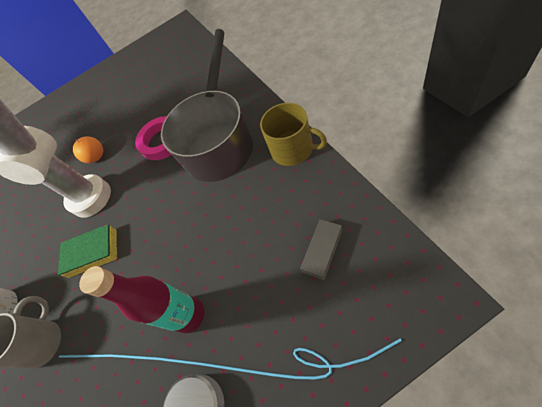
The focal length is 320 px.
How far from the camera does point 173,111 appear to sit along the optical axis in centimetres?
67.0

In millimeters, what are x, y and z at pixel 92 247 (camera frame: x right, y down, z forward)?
(-357, 89, 632)

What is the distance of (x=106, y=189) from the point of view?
2.338 ft

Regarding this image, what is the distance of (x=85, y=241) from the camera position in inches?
25.34

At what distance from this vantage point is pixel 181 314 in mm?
473

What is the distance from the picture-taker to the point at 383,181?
1.269 meters

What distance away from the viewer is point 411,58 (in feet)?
5.062

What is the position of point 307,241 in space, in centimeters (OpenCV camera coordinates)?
(6.4, 6.6, 55.7)

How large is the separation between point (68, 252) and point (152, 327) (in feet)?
0.832

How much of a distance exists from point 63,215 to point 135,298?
47.2 cm

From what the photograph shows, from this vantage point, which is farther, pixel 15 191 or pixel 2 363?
pixel 15 191

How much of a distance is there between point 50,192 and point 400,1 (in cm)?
195.1

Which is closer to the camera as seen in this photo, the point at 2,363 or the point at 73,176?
the point at 2,363

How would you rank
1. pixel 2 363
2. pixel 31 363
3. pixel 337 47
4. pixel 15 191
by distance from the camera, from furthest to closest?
pixel 337 47 → pixel 15 191 → pixel 31 363 → pixel 2 363

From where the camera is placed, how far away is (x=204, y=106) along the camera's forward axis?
0.700 m

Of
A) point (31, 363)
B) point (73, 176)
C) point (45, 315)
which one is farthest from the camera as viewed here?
point (73, 176)

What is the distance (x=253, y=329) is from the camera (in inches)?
20.00

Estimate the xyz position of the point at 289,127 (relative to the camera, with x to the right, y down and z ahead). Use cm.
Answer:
(4.0, -16.0, 67.0)

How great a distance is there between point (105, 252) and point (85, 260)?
4.5cm

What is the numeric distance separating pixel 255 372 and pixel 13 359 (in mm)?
396

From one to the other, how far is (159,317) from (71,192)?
1.292 ft

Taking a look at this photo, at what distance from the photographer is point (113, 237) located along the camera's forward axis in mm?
653

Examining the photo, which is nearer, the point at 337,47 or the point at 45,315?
the point at 45,315
